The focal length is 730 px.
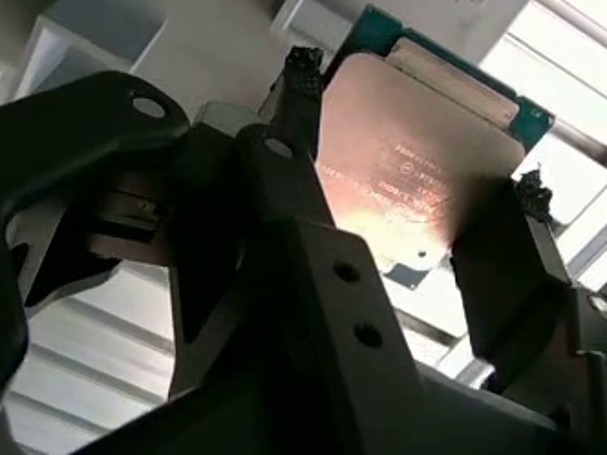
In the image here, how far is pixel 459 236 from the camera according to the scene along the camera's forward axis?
0.154 m

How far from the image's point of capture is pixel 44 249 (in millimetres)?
97

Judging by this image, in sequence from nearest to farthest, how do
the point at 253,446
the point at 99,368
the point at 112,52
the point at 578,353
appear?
the point at 253,446, the point at 578,353, the point at 112,52, the point at 99,368

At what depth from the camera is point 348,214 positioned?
0.152 m

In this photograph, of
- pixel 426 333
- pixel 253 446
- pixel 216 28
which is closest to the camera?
pixel 253 446

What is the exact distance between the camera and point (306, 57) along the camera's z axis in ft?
0.470

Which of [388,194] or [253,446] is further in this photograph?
[388,194]

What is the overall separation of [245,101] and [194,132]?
0.572ft

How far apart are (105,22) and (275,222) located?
185 mm

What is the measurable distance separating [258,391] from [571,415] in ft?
0.139

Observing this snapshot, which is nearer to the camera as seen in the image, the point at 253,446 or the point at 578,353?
the point at 253,446

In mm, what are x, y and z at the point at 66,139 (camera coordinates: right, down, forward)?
(-30, -11, 94)

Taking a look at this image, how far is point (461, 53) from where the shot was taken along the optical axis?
26.6 centimetres

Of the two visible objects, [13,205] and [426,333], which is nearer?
[13,205]

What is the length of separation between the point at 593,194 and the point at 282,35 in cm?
15.1

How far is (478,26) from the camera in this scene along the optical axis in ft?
0.850

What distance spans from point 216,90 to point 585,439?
0.225m

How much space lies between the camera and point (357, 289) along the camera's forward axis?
0.277ft

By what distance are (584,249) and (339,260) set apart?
0.869ft

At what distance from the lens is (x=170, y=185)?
106mm

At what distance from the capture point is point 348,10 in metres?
0.260

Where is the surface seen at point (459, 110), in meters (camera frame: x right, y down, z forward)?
(0.030, -0.023, 0.138)

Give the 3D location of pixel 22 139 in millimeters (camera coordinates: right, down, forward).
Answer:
(-34, -11, 90)
